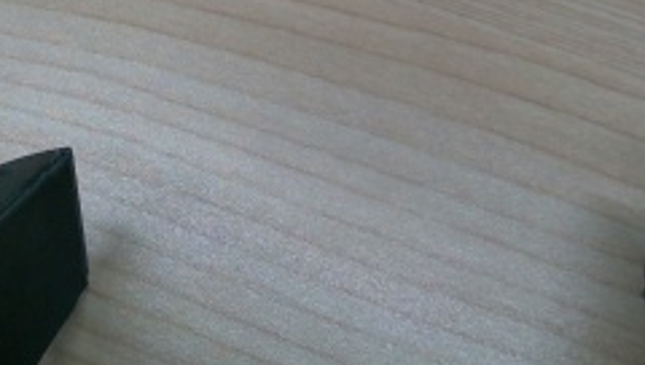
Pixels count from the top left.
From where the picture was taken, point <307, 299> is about 9.8 centimeters away.
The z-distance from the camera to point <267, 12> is 11.8 centimeters.
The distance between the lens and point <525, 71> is 11.4 centimeters.
